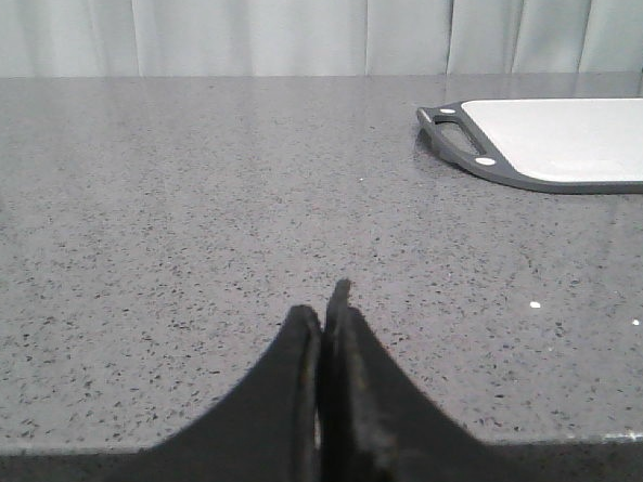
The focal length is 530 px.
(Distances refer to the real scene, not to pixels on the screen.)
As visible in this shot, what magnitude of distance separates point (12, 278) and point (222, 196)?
0.453 feet

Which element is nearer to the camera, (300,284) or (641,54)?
(300,284)

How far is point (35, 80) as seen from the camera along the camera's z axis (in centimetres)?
71.3

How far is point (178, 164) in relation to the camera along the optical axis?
1.412ft

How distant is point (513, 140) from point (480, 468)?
0.43 m

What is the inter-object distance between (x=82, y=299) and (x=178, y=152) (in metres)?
0.22

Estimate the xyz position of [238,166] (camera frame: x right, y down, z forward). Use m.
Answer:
(-0.067, -0.060, 0.426)

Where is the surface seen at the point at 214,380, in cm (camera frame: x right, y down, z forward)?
(-4.3, 5.5, 21.5)

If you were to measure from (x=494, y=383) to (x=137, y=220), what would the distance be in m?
0.24

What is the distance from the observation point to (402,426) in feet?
0.24

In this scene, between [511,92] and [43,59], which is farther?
[43,59]

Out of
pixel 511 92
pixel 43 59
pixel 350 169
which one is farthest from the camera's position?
pixel 43 59

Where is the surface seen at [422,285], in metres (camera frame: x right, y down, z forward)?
(0.051, 0.023, 0.271)

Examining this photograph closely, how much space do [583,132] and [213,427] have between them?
0.48 metres

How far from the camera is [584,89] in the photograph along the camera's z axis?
64.3 cm

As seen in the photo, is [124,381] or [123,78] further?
[123,78]

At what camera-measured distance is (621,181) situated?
0.37 meters

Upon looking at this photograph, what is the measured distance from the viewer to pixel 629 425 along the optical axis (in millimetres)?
191

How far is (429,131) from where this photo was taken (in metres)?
0.44

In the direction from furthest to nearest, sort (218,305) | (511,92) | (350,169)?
(511,92)
(350,169)
(218,305)

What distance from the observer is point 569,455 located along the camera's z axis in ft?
0.61

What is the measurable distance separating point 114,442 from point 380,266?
0.15 m

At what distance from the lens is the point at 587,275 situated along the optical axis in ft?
0.91
